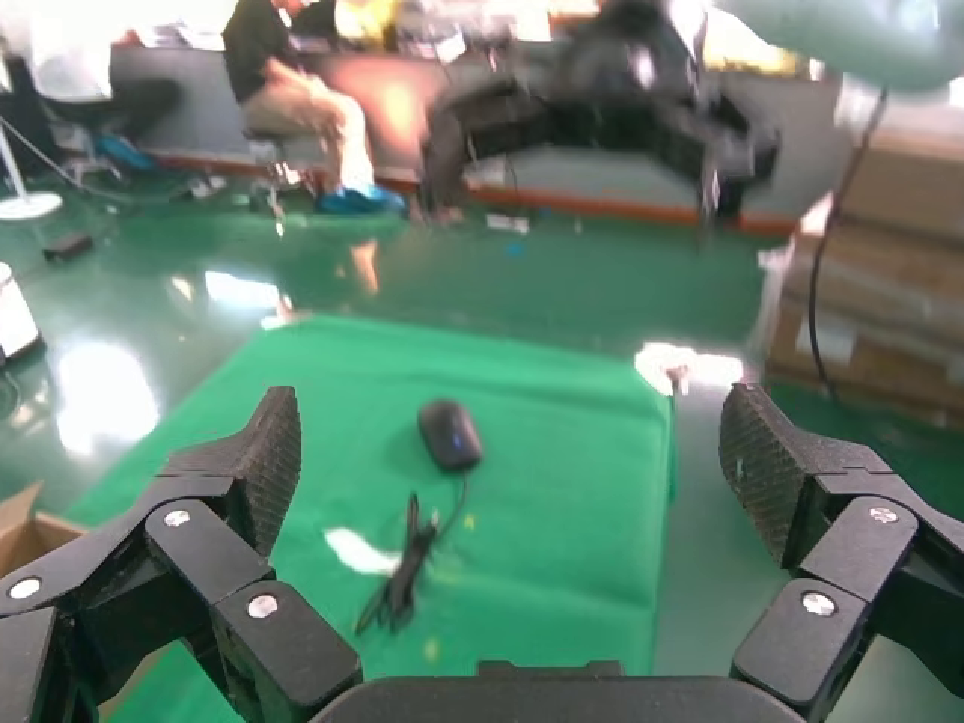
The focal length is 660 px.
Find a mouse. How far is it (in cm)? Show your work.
Position in the image: (445, 420)
Endpoints: (427, 444), (475, 426)
Size in the image = √((475 - 427)² + (444 - 426)²) = 51 px
Actual size ≈ 5.3 cm
Depth = focal length × actual size / size in the image = 660 × 5.3 / 51 = 68.6 cm
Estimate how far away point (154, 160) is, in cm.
368.3
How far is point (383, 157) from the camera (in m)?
3.23
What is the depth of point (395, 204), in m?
3.08
